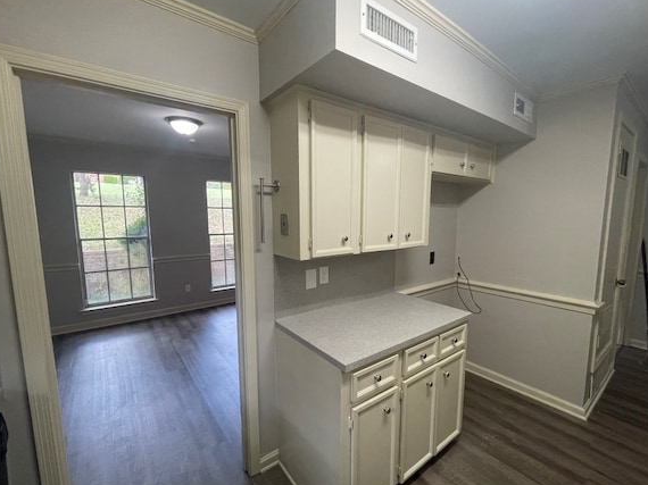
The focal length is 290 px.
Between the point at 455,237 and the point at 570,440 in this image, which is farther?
the point at 455,237

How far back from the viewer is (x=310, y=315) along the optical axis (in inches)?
73.9

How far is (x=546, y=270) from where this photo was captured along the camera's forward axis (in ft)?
7.67

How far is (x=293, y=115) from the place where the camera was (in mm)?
1493

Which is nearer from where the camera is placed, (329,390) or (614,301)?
(329,390)

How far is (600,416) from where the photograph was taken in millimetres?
2175

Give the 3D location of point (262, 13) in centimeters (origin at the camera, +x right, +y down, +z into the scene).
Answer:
(-30, -112, 144)

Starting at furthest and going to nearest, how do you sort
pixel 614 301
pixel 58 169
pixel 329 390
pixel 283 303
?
pixel 58 169
pixel 614 301
pixel 283 303
pixel 329 390

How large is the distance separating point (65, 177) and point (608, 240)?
6024 millimetres

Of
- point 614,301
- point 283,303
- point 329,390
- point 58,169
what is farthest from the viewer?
point 58,169

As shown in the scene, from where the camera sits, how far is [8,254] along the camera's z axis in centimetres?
115

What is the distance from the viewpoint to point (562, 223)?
2223 millimetres

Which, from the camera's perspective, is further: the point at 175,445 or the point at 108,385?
the point at 108,385

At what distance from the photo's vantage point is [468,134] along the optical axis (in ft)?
7.56

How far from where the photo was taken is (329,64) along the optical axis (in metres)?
1.26

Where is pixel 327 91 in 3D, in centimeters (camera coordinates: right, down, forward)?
(3, -80, 154)

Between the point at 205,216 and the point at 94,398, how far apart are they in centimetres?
310

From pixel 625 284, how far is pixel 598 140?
1879 millimetres

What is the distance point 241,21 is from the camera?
1508mm

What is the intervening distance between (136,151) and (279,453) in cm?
448

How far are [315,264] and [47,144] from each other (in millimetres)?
4217

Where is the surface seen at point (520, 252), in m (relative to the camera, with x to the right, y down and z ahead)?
(1.75, 0.09, 2.49)

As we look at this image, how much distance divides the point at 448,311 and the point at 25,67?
2389 mm
